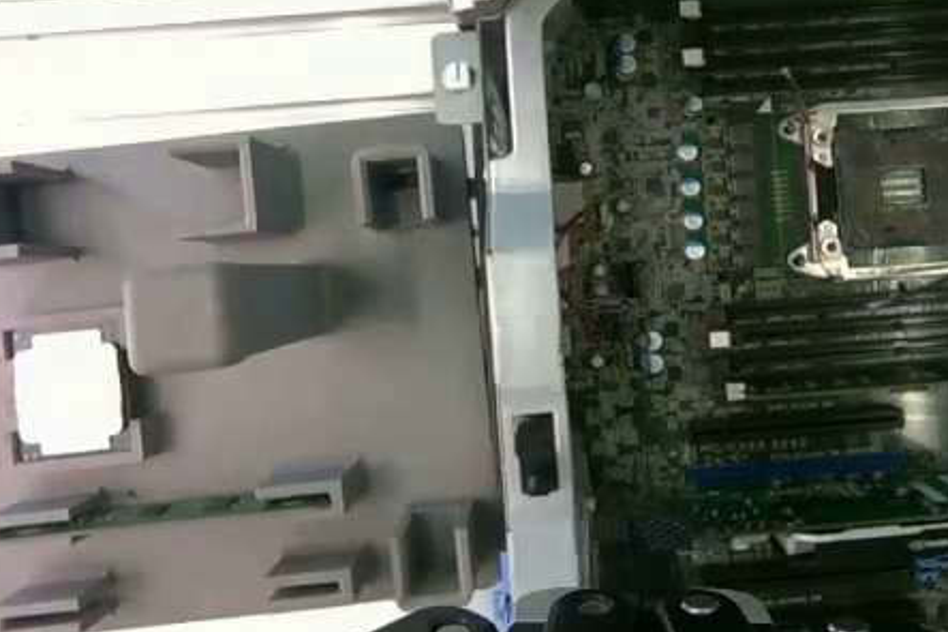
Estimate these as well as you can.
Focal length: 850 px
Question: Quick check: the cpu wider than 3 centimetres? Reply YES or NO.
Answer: YES

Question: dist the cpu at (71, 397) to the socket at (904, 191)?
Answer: 35.8 centimetres

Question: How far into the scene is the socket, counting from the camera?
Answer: 35.8 centimetres

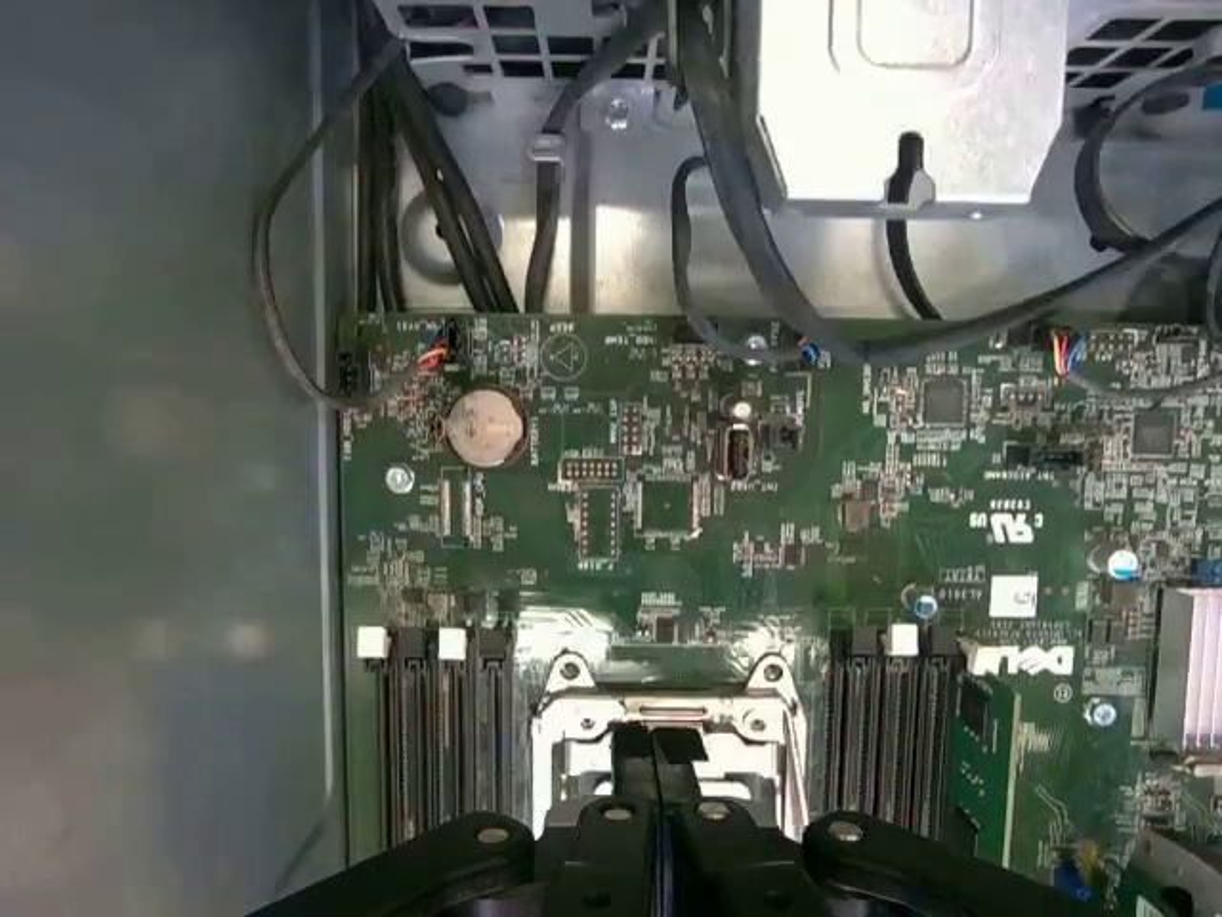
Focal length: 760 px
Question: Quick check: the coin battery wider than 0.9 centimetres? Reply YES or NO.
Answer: YES

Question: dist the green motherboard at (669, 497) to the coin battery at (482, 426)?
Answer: 5.4 centimetres

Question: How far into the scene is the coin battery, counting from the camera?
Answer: 19.9 centimetres

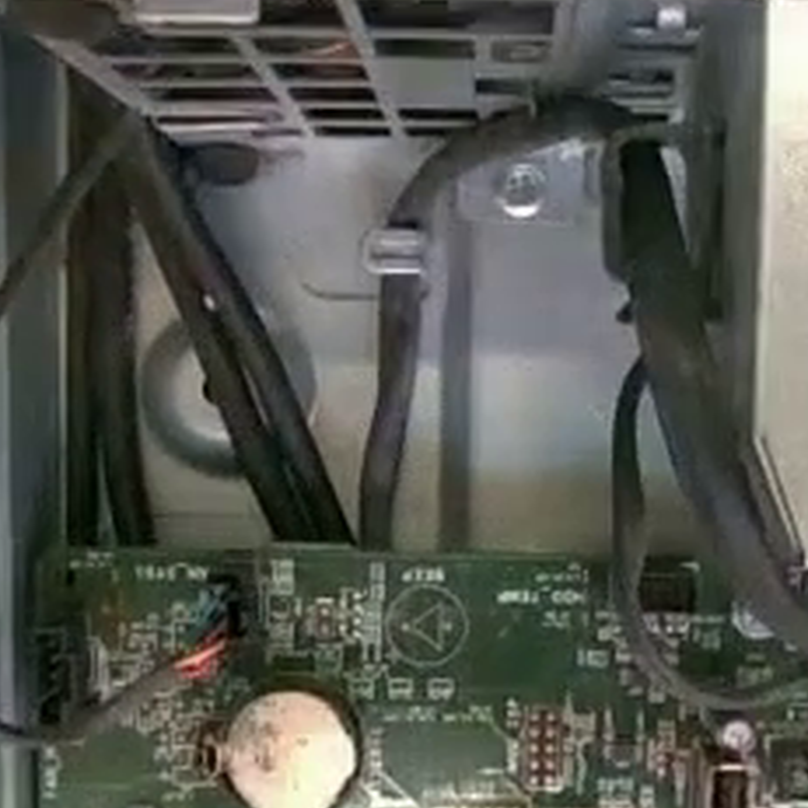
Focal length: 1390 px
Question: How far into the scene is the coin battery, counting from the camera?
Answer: 21.0 centimetres

